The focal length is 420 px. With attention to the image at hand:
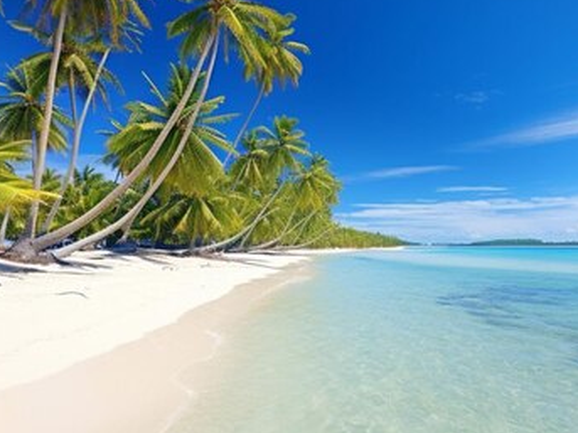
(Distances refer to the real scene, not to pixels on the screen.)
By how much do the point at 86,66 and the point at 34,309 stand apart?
1463 centimetres

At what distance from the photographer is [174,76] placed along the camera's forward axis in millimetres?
21576

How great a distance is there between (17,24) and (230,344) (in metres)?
15.5

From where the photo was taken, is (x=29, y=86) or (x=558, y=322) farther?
(x=29, y=86)

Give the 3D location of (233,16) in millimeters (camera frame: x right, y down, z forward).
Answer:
(-1972, -7344, 14919)

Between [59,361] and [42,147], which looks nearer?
[59,361]

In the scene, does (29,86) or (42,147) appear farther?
(29,86)

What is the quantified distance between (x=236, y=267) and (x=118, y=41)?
13.7 meters

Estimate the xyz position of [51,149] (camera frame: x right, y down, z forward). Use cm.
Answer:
(-1257, -369, 2301)

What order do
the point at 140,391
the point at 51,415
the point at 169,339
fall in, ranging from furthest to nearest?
the point at 169,339
the point at 140,391
the point at 51,415

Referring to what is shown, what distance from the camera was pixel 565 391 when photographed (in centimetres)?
484

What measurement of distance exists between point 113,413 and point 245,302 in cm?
761

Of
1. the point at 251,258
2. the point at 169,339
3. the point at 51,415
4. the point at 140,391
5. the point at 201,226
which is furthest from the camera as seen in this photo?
the point at 251,258

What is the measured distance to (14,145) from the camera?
429 inches

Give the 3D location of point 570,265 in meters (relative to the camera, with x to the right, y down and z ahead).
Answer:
(26.38, 4.48, 37.50)

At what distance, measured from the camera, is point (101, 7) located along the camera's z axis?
14.3 m

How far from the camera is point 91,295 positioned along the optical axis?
9.63 m

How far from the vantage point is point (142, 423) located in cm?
392

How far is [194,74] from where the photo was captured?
50.4ft

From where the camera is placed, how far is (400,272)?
2702 centimetres

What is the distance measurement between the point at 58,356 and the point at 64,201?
87.2 feet

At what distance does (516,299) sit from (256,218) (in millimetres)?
26779

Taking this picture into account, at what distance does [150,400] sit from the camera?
446 centimetres
